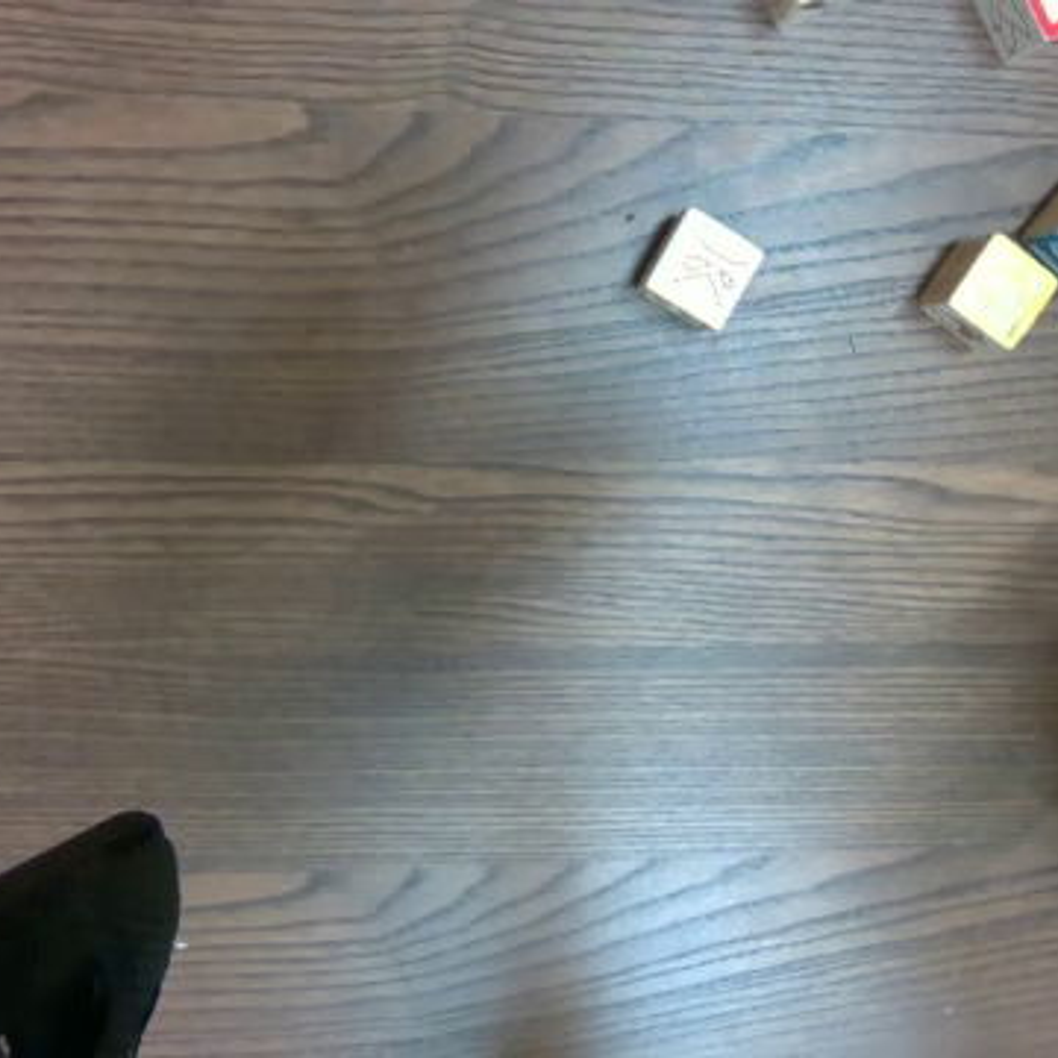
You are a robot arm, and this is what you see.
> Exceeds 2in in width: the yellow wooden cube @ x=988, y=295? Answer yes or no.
No.
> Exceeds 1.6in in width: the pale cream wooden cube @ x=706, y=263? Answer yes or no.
No.
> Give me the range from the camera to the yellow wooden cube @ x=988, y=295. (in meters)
About 0.327m.
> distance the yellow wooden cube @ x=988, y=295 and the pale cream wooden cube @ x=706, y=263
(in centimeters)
About 9.9cm.
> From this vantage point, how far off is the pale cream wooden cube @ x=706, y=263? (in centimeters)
About 31.4cm.
